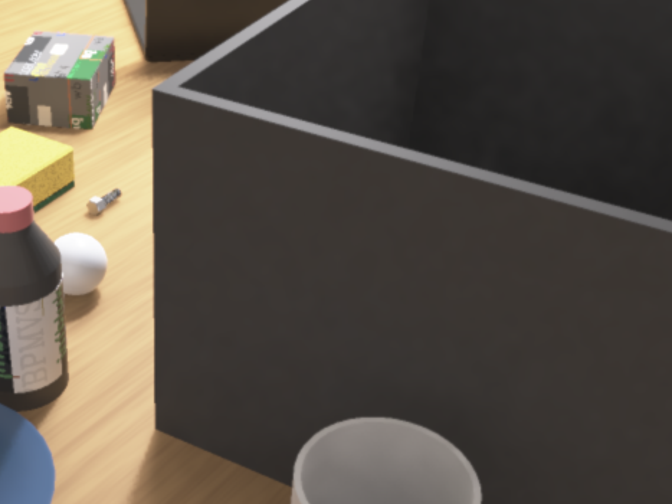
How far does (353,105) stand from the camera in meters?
0.737

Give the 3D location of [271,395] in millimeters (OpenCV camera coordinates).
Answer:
(-35, 77, 553)

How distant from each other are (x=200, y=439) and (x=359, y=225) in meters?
0.191

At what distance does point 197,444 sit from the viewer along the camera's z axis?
59.8cm

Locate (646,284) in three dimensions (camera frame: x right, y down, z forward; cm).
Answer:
(12.5, 1.3, 43.1)

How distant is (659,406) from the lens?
456 mm

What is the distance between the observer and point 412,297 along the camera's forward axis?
19.02 inches

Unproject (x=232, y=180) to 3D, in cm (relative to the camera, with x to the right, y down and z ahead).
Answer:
(-5.0, -3.4, 49.4)

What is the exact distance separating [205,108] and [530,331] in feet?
0.589

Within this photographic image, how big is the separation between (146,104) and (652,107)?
1.492 feet

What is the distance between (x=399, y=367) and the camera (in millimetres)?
507

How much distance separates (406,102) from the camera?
0.857 metres

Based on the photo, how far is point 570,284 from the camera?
44.6cm

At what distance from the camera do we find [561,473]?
1.626 feet

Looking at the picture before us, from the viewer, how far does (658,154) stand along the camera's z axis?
0.815 m
